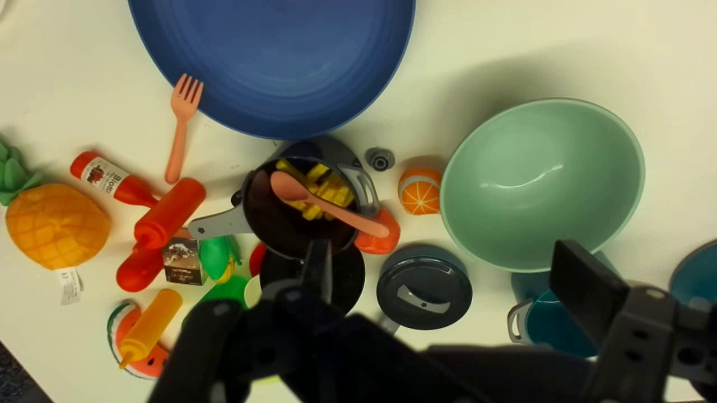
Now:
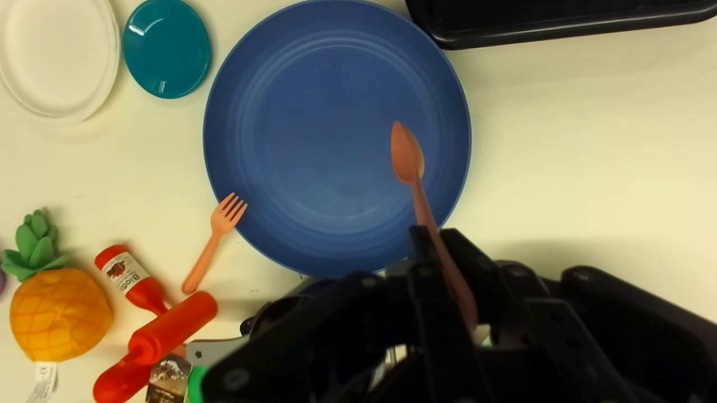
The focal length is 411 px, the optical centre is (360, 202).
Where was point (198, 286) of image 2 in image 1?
[180, 174]
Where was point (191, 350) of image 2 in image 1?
[193, 228]
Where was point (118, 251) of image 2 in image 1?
[90, 158]
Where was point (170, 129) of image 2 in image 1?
[93, 16]
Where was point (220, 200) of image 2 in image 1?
[175, 84]
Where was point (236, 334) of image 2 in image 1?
[229, 207]
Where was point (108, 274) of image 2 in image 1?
[89, 181]
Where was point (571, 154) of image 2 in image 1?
out of view
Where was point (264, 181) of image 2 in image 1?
[213, 55]
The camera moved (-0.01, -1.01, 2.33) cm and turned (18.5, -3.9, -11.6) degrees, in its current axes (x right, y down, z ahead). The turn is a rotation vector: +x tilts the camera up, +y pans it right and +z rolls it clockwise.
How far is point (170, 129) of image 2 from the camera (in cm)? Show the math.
In image 1: (93, 16)
Lens distortion: small
With the camera's turn undone = (93, 16) rotated by (-18.5, 3.9, 11.6) degrees = (179, 123)
Disparity in x = 179 - 170 = 9 px, too small to triangulate
Depth ~ 43.8 cm
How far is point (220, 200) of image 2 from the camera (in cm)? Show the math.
In image 1: (175, 84)
Lens distortion: small
With the camera's turn undone = (175, 84) rotated by (-18.5, 3.9, 11.6) degrees = (228, 191)
Disparity in y = 191 - 200 = -9 px, too small to triangulate
Depth ~ 39.8 cm
